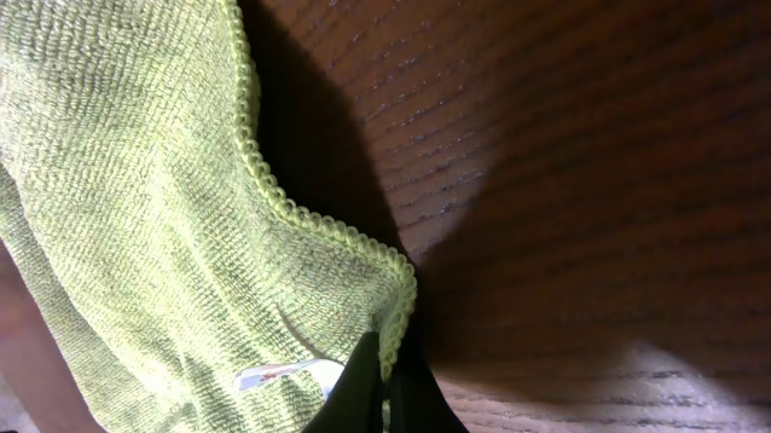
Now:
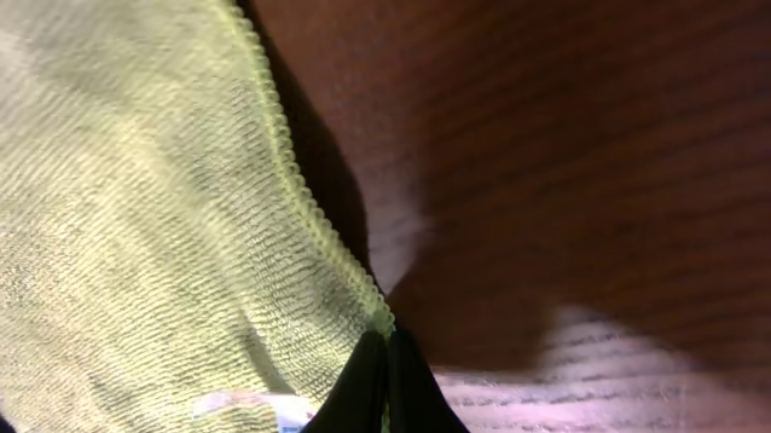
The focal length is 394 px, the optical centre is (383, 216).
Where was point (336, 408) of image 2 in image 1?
on the gripper
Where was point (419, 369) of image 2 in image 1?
on the gripper
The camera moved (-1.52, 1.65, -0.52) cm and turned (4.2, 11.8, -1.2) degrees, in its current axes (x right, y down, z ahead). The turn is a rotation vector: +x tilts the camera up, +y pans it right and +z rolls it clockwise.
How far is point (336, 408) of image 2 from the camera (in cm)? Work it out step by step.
In image 1: it moves with the camera, so can't triangulate
Depth: about 6.2 cm
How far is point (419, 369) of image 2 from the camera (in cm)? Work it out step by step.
In image 1: it moves with the camera, so can't triangulate
Depth: about 7.6 cm
